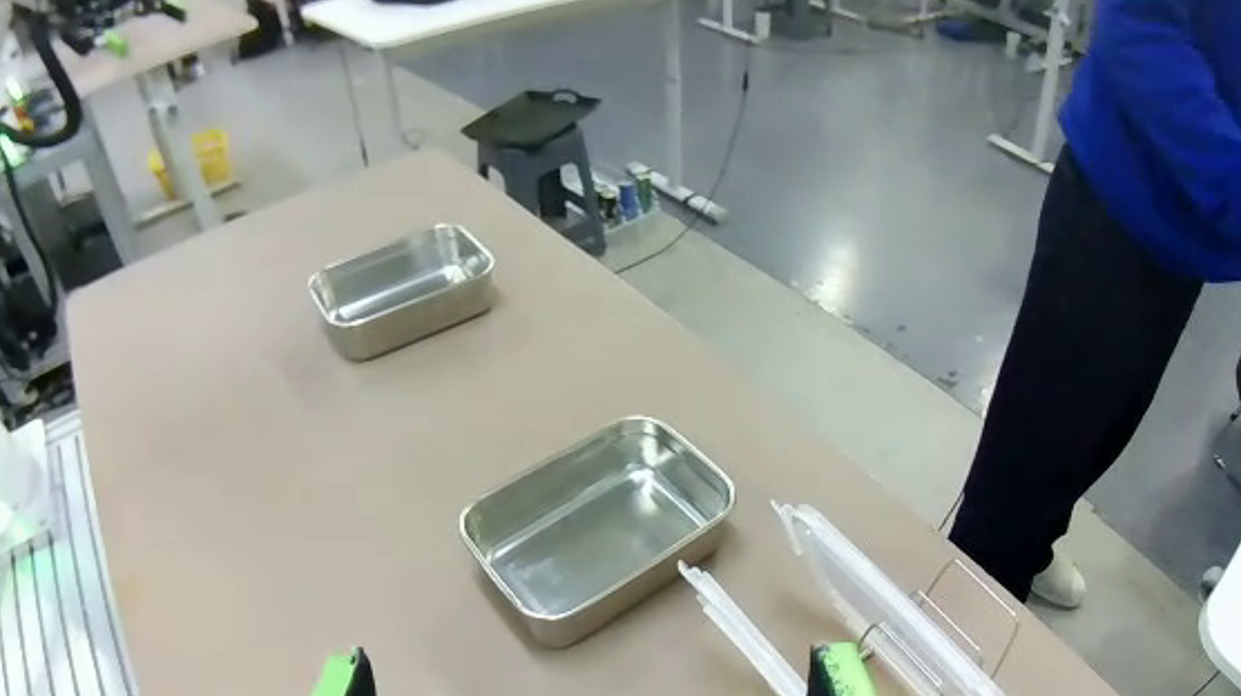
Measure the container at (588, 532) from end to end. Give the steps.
Real size ≈ 18.7 cm
Edges: (500, 590), (702, 455)
Size in the image = √((702 - 500)² + (590 - 455)²) = 243 px
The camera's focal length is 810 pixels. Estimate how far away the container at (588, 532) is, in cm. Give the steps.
Depth = focal length × real size / size in the image = 810 × 18.7 / 243 = 62.3 cm
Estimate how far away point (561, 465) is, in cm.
63.2
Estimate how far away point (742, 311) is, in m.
2.301
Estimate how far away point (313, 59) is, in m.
4.332
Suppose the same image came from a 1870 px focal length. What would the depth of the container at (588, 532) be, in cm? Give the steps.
Depth = focal length × real size / size in the image = 1870 × 18.7 / 243 = 143.9 cm
